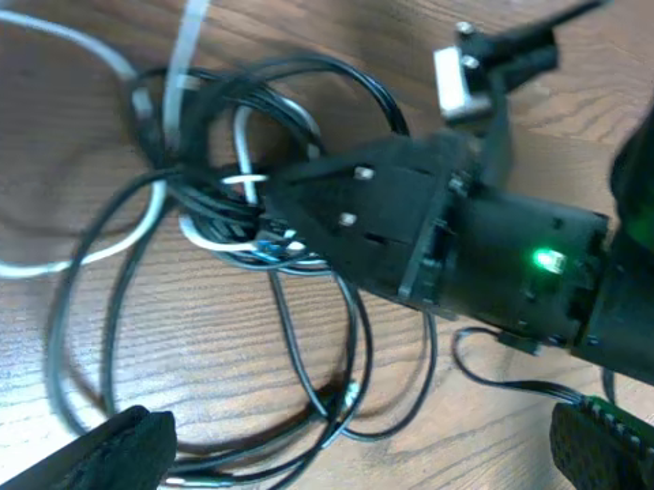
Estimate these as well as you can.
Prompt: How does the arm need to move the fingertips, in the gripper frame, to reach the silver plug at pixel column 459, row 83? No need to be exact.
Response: Head 5 centimeters right, 5 centimeters up and 15 centimeters forward.

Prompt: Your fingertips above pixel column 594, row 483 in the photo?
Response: Yes.

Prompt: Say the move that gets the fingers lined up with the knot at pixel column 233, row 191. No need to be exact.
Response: Roughly 6 centimeters left and 0 centimeters up.

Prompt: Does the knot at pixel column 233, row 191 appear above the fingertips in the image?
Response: Yes.

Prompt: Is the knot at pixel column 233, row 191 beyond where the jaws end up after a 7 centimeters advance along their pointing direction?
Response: yes

